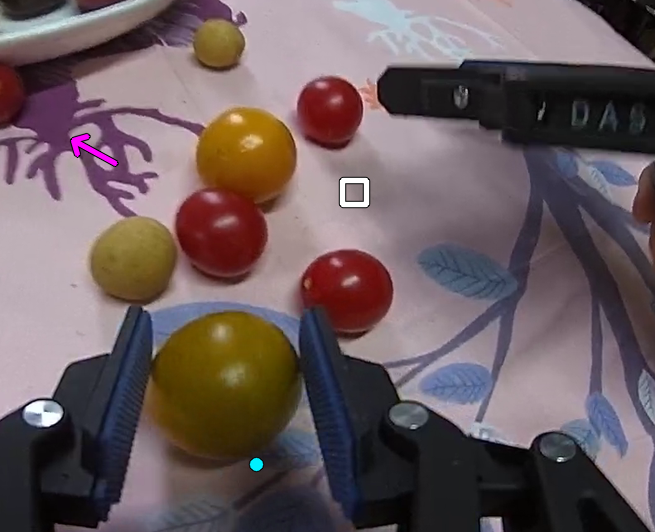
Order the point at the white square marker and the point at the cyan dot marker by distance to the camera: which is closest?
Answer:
Going with the point at the cyan dot marker.
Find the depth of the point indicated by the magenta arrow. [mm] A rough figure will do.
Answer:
Looks like 192 millimetres.
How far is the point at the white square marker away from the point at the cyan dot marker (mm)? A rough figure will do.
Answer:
I'd say 120 millimetres.
